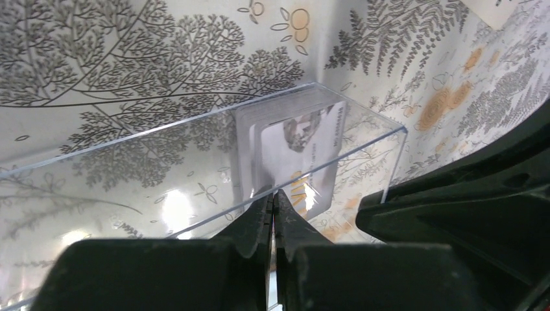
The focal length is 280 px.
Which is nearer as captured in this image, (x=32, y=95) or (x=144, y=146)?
(x=32, y=95)

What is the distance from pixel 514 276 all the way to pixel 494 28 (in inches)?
9.11

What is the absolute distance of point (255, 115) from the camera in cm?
13.7

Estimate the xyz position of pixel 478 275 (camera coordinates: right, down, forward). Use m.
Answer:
(0.095, 0.055, 0.129)

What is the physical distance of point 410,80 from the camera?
0.716ft

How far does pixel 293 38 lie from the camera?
0.141 metres

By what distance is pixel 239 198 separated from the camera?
18.4cm

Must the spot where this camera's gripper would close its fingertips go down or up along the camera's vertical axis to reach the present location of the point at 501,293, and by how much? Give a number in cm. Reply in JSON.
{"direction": "down", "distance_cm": 4.2}

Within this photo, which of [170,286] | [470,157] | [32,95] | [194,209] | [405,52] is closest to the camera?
[170,286]

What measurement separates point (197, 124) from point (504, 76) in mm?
366

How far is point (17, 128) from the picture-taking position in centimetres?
9.9

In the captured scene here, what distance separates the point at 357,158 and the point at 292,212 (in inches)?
5.85

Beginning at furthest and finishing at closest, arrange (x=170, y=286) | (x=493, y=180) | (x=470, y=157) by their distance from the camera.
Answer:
(x=470, y=157) → (x=493, y=180) → (x=170, y=286)

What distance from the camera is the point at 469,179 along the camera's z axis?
0.451 ft

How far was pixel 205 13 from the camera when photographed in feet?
0.367

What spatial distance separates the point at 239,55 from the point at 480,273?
15.2cm

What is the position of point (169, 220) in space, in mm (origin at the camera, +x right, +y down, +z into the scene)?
(-62, 36, 161)

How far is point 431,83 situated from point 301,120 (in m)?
0.166

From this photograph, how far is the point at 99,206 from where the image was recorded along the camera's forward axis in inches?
5.19

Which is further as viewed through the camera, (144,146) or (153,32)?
(144,146)

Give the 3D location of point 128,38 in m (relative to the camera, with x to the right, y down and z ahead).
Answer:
(-0.055, -0.044, 0.102)

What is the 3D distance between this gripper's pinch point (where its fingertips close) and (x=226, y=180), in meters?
0.034

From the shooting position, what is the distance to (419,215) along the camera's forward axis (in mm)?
138

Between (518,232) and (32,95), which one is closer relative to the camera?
(32,95)

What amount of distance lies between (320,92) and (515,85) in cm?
35.1

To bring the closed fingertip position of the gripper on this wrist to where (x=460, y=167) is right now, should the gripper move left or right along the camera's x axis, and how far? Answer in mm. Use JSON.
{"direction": "right", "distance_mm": 97}

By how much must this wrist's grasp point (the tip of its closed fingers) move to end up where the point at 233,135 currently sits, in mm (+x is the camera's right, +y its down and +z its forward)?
(-21, -32, 3)
